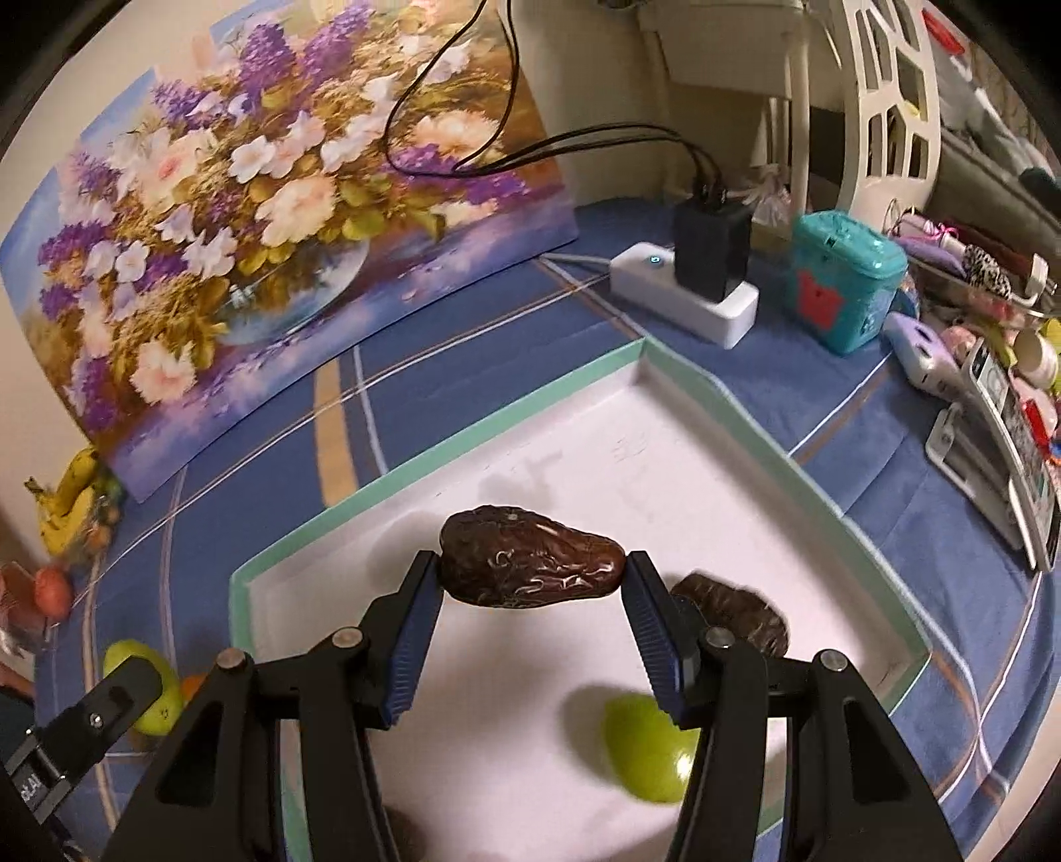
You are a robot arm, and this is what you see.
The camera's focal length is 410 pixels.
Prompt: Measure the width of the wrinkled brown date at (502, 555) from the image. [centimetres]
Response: approx. 2.7 centimetres

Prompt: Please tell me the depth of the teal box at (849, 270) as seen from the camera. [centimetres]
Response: approx. 18.2 centimetres

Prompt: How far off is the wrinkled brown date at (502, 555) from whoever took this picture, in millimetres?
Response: approx. 108 millimetres

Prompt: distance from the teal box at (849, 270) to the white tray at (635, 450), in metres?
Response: approx. 0.192 metres

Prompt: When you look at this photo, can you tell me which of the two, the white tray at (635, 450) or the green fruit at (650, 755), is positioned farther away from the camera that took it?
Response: the white tray

